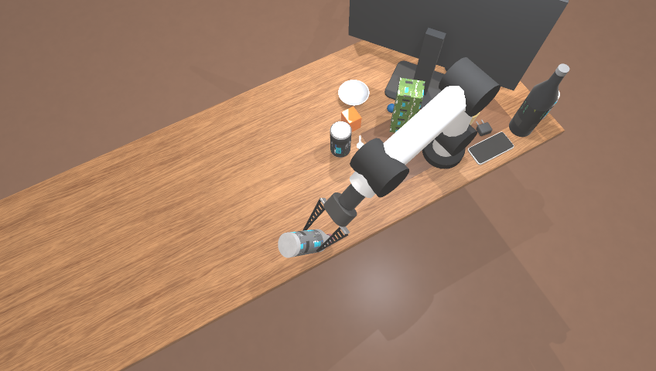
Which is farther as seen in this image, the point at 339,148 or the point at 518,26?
the point at 339,148

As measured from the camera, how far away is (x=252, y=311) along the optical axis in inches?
80.35

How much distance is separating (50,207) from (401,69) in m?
1.241

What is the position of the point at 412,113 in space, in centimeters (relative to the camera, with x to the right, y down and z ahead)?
(25.9, -22.1, 132.7)

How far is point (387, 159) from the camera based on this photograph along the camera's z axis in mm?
1029

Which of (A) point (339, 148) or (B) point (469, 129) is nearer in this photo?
(B) point (469, 129)

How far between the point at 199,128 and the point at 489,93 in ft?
3.039

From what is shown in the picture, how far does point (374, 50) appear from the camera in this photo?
159.2 cm

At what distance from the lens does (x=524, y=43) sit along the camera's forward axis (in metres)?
1.175

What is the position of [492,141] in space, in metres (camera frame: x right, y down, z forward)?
(0.538, -0.143, 1.419)

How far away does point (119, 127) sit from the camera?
2.469 metres

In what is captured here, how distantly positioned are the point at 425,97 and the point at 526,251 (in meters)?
1.110

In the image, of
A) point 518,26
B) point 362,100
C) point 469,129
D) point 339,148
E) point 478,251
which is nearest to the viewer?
point 518,26

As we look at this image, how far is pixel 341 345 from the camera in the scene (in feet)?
6.470

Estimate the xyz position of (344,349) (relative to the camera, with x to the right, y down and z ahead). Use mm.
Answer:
(75, 745, 1965)

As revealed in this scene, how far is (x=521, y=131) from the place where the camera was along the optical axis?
4.618 feet

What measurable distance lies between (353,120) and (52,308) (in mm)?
1040

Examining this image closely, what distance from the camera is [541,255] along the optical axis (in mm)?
2130

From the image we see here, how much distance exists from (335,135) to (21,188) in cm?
195.4

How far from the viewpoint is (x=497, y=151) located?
1.403 meters

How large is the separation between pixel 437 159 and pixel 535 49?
0.409 meters

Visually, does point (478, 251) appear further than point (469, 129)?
Yes

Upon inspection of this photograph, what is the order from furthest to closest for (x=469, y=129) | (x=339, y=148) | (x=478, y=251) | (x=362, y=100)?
(x=478, y=251), (x=362, y=100), (x=339, y=148), (x=469, y=129)
